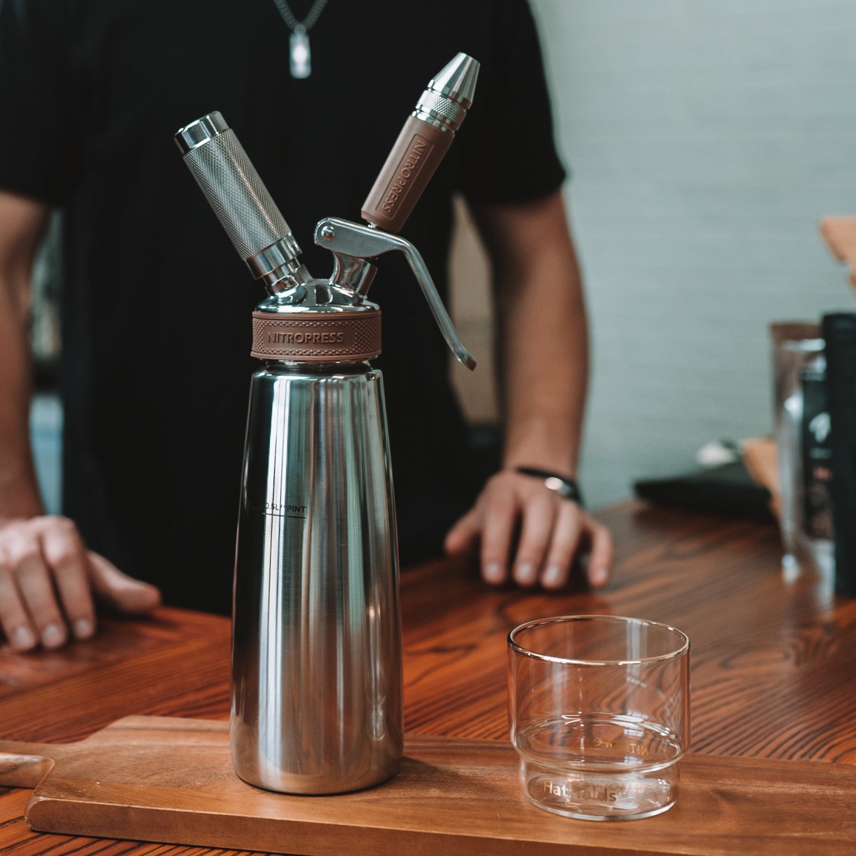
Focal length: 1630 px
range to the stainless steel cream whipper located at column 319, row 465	72 centimetres
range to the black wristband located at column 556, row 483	120 centimetres
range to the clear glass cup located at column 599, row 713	75 centimetres
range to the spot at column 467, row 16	131 centimetres
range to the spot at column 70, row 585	99 centimetres
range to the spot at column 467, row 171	140 centimetres
